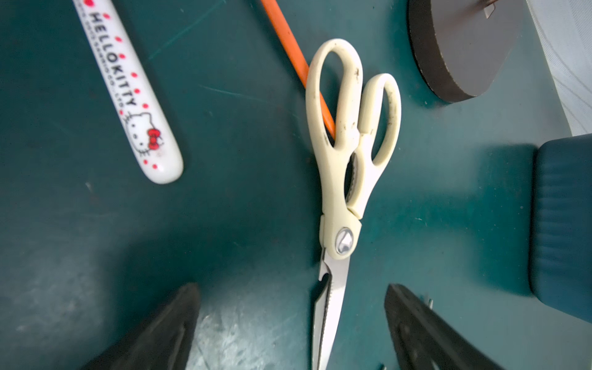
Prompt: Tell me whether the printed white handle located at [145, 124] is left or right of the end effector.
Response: left

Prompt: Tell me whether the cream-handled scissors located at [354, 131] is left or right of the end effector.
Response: right

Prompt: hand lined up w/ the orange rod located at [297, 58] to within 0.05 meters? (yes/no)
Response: no

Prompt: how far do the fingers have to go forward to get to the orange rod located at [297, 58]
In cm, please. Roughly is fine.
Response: ~7 centimeters

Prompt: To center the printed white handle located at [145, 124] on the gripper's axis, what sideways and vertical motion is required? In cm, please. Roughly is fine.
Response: left: 6 centimeters; up: 7 centimeters

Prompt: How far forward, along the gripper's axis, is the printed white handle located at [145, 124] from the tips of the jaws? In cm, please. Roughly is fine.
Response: ~2 centimeters

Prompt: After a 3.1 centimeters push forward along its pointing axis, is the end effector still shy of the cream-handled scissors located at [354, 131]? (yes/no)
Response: yes

